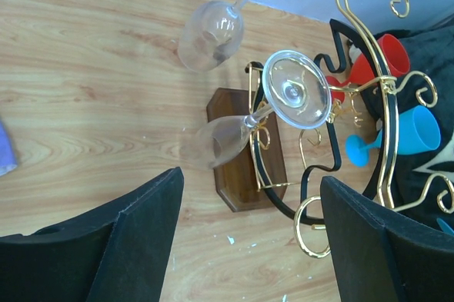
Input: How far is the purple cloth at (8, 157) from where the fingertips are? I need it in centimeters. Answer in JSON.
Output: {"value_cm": 33.1}
